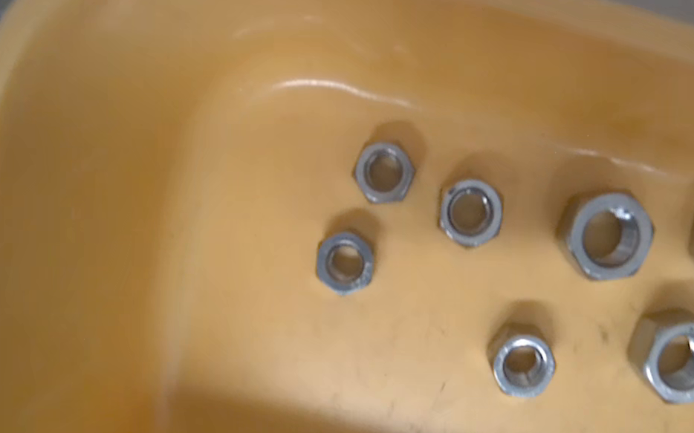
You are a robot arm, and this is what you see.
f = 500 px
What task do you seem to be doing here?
Picking or sorting metal nuts
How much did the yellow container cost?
I can't tell its price from a photo.
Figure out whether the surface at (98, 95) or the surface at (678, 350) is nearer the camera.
surface at (98, 95)
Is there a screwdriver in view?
No, none is visible.
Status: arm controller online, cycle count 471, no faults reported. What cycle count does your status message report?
The reported cycle count is 471.
